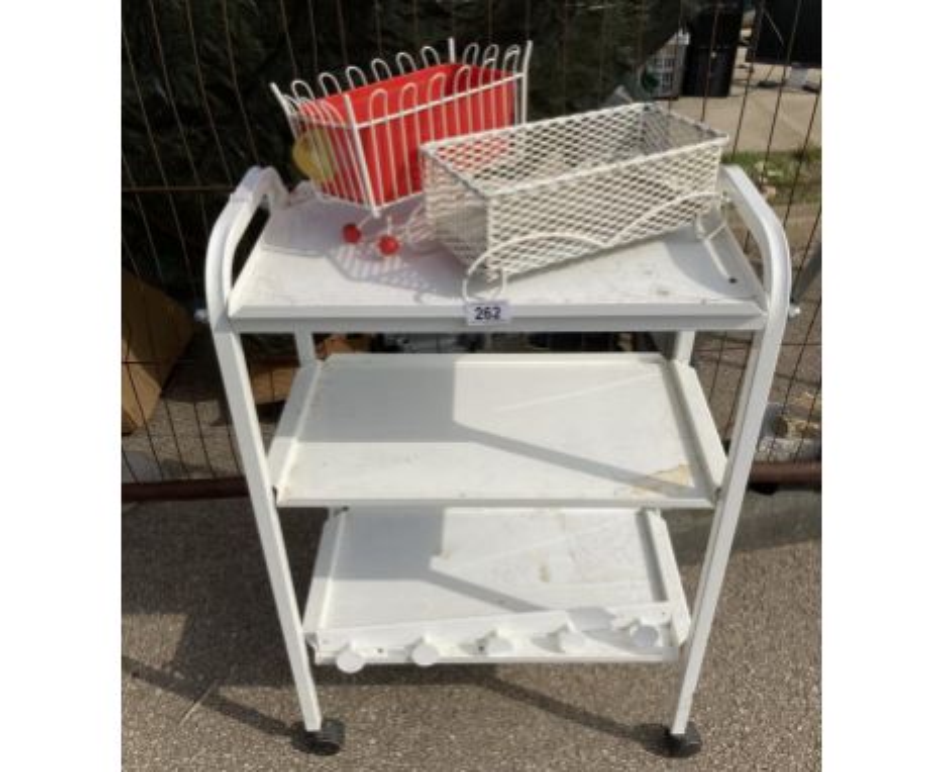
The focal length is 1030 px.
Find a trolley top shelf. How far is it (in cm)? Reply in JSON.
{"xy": [435, 279], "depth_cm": 97.9}
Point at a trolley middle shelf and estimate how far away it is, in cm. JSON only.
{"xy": [495, 431], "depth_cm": 119.4}
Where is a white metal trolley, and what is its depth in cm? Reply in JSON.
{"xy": [493, 447], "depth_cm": 116.6}
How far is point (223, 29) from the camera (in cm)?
159.5
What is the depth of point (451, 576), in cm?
134.6
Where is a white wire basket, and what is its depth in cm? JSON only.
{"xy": [568, 184], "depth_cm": 95.0}
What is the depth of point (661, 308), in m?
0.939
